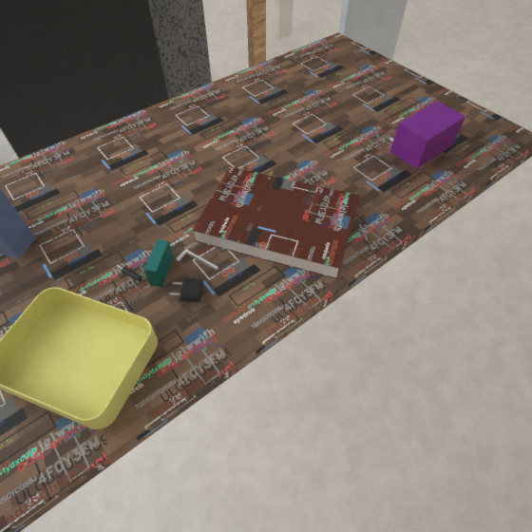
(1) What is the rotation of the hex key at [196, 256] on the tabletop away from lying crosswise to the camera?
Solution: 33°
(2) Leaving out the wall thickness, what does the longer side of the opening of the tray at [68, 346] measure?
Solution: 17.2 cm
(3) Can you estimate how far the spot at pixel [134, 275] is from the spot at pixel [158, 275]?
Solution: 5.0 cm
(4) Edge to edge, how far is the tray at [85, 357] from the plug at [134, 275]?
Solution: 6.6 cm
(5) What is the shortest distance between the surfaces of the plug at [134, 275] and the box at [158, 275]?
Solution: 1.6 cm
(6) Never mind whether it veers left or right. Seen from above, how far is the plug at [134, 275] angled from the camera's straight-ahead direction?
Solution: 58°
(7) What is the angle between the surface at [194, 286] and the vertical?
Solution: 90°
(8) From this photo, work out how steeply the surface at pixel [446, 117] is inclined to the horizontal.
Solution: 0°
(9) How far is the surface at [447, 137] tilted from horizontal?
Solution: 90°
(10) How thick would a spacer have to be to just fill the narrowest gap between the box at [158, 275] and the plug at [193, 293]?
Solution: 1.6 cm
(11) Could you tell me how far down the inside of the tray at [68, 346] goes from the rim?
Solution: 3.7 cm
